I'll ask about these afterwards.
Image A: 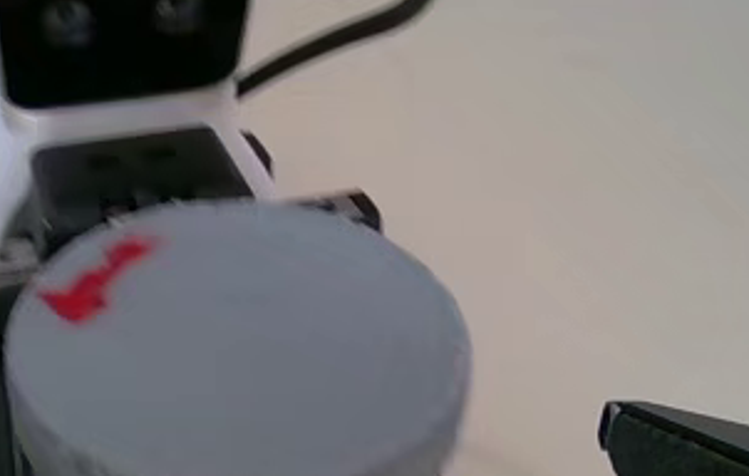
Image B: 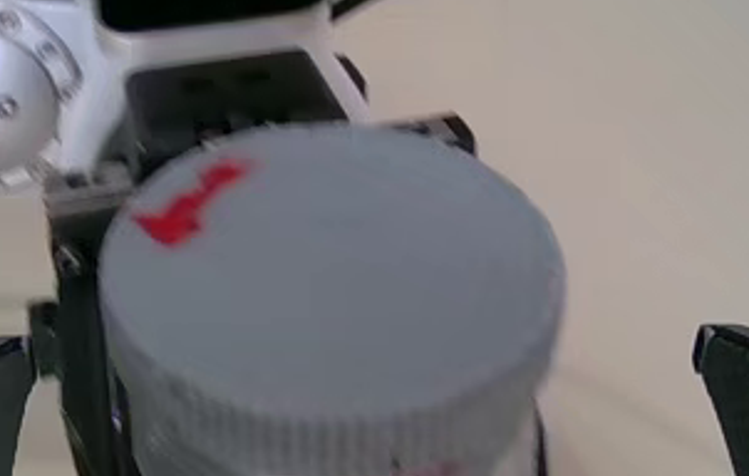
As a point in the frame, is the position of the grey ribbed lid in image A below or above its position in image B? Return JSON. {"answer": "below"}
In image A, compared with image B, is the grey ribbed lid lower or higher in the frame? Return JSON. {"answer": "lower"}
